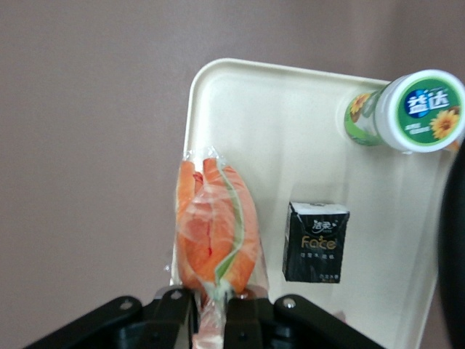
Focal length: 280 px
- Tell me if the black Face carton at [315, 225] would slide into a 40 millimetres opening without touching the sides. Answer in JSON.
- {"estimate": false}
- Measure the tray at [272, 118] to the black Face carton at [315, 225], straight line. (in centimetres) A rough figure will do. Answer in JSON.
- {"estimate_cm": 11}
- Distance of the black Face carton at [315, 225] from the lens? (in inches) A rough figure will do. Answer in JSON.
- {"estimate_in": 10}
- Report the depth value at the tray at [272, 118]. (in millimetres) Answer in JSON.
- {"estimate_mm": 265}
